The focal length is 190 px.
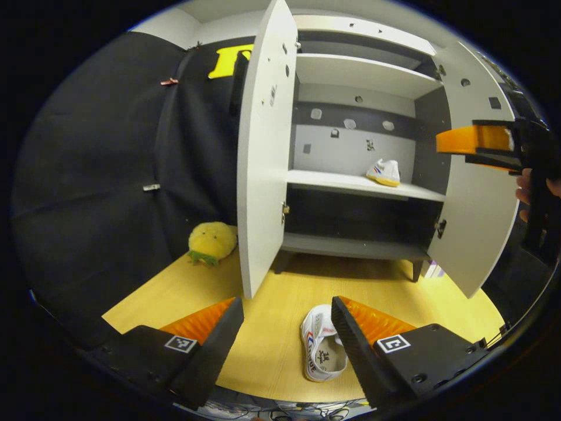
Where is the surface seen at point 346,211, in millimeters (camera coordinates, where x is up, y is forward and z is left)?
(-6, 712, -262)

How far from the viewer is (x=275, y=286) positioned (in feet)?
1.639

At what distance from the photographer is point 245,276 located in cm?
26.4

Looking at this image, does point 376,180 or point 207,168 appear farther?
point 207,168

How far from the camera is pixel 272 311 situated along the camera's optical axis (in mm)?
402

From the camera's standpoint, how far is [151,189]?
0.781 meters

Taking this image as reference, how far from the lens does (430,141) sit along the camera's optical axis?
459mm

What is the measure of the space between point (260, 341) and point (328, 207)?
23.06 inches

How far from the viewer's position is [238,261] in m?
0.603

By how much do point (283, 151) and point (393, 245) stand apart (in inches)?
17.57

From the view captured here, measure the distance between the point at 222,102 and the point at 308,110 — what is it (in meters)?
0.447

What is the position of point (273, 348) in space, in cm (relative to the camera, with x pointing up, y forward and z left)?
(-32.4, 28.6, 1.8)

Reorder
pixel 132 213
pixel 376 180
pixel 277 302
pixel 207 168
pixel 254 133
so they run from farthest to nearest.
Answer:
pixel 207 168 → pixel 132 213 → pixel 376 180 → pixel 277 302 → pixel 254 133

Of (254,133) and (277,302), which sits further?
(277,302)

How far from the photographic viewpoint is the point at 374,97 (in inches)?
22.55

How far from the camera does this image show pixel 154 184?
798 millimetres

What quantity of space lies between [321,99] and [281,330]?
0.893m

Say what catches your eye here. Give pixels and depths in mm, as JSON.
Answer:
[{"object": "yellow plush toy", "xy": [211, 242], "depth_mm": 556}]
